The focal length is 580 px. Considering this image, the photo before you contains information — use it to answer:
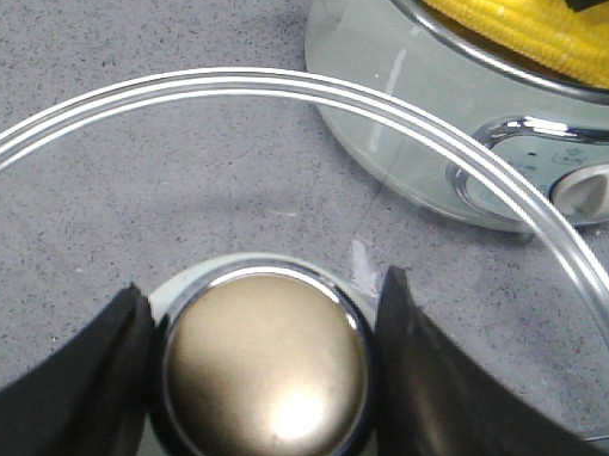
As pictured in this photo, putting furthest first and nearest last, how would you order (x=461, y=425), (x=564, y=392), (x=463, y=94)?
1. (x=564, y=392)
2. (x=463, y=94)
3. (x=461, y=425)

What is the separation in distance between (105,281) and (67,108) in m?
0.173

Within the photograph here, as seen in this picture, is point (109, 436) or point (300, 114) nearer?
point (109, 436)

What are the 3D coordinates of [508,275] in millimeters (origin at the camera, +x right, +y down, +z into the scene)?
(122, 28, 360)

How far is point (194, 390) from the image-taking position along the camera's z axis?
10.6cm

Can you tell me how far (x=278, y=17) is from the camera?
1.440 ft

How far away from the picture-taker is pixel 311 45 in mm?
358

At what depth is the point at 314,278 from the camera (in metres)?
0.117

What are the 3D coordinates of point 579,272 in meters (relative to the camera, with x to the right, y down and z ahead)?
(0.078, 0.013, 0.172)

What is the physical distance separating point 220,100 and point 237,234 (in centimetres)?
10.3

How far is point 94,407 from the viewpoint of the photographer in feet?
0.272

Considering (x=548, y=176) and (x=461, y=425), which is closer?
(x=461, y=425)

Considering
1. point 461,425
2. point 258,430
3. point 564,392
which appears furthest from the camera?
point 564,392

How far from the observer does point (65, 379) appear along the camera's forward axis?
8.1cm

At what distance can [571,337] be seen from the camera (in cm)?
34.7

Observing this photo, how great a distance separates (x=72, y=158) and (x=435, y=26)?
0.231 meters

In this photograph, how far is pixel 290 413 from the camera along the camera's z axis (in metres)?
0.106

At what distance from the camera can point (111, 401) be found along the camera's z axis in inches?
3.55

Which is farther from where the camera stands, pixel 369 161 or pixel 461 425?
pixel 369 161

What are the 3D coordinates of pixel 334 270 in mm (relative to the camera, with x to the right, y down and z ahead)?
(18, 25, 348)

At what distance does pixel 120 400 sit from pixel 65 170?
294mm

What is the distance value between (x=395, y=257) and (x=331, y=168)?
0.234 ft
